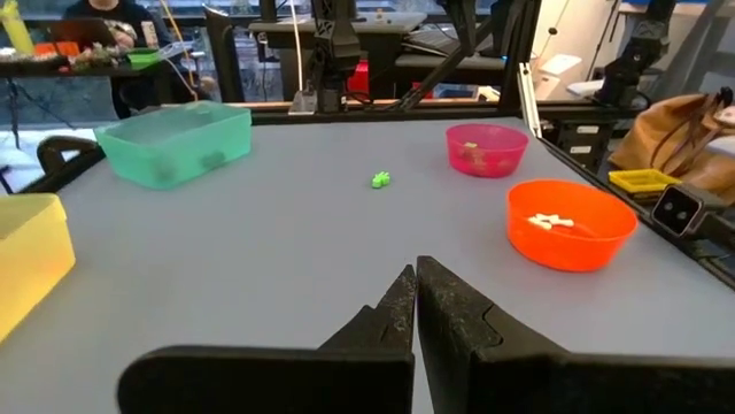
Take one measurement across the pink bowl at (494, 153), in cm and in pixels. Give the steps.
Actual span ≈ 10.2 cm
Opposite edges: (448, 151), (524, 151)
Apparent span = 524 - 448 = 76 px
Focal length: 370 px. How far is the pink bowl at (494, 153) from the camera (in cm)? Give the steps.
Depth = focal length * actual span / apparent span = 370 * 10.2 / 76 = 49.7 cm
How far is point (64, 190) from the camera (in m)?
0.49
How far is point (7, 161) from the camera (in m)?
2.79
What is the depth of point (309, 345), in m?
0.28
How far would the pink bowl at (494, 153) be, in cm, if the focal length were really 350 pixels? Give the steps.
Depth = focal length * actual span / apparent span = 350 * 10.2 / 76 = 47.0 cm
